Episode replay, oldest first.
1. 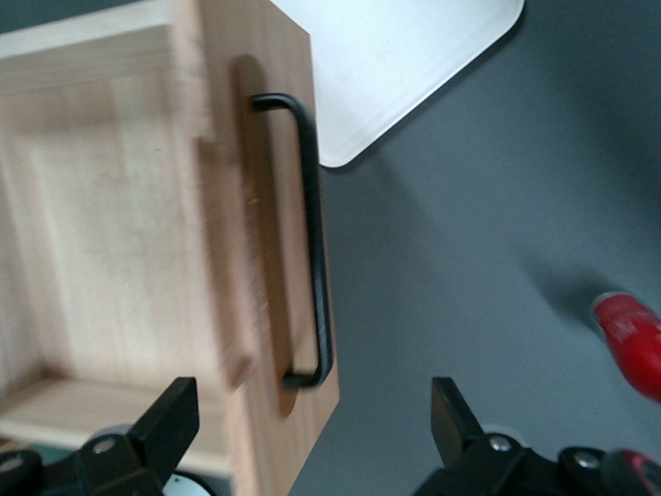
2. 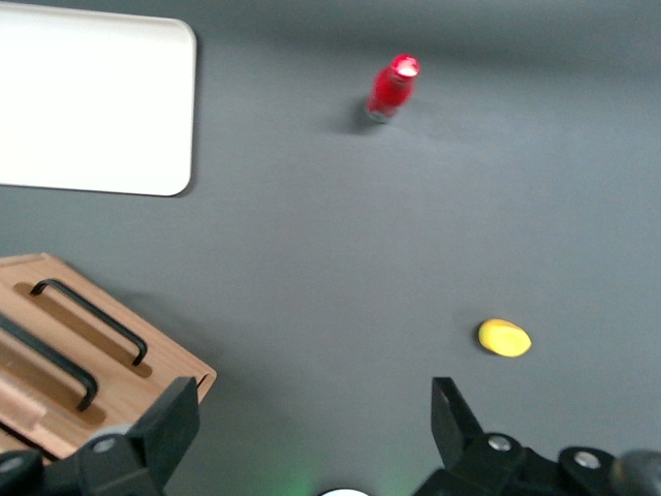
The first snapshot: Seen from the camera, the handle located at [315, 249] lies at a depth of twenty-one centimetres.
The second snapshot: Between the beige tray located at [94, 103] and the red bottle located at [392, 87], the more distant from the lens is the beige tray.
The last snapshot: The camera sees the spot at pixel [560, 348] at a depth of seventy centimetres.
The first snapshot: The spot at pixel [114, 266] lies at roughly thirty-four centimetres from the camera.
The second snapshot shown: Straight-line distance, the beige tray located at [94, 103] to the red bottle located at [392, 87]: forty-seven centimetres.
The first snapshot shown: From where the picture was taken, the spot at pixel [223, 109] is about nineteen centimetres away.
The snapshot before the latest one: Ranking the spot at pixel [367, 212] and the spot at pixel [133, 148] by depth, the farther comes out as the spot at pixel [367, 212].
